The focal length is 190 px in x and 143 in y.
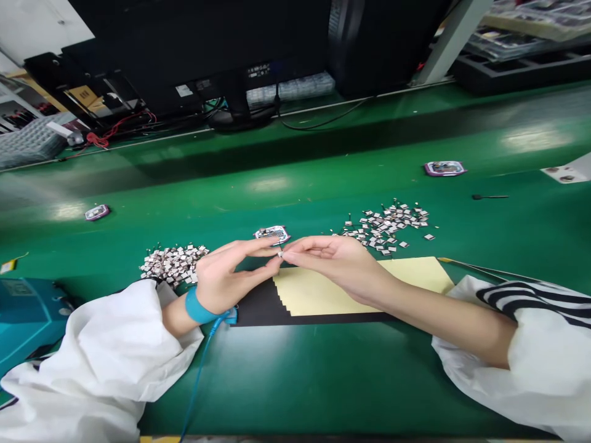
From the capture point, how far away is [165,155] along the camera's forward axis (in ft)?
2.026

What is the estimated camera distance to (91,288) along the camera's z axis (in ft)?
0.767

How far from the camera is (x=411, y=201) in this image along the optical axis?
33.3 centimetres

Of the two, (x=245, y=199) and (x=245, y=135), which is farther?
(x=245, y=135)

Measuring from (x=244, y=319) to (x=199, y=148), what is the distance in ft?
2.194

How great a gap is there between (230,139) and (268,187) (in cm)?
34.8

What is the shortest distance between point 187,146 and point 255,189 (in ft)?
1.434

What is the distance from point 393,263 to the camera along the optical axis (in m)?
0.278

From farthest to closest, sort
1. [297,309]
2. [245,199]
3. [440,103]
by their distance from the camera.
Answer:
[440,103]
[245,199]
[297,309]

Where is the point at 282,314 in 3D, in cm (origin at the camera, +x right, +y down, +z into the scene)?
(-1.7, 14.9, 23.0)

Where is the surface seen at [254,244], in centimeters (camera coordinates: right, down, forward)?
(-3.8, 2.7, 16.9)

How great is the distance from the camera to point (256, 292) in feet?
0.793

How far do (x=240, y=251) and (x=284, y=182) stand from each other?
0.261 meters

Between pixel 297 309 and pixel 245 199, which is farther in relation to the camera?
pixel 245 199

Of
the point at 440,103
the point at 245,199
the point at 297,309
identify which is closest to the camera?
the point at 297,309

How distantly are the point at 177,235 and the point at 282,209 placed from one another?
0.193m

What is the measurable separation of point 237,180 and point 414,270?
359mm

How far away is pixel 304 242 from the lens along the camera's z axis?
0.698 feet

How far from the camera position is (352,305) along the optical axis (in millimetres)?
248

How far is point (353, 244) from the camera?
0.683ft

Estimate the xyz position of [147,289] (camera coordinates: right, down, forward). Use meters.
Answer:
(-0.171, 0.106, 0.188)

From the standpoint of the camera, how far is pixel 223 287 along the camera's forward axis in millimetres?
163

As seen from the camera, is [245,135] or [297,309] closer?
[297,309]
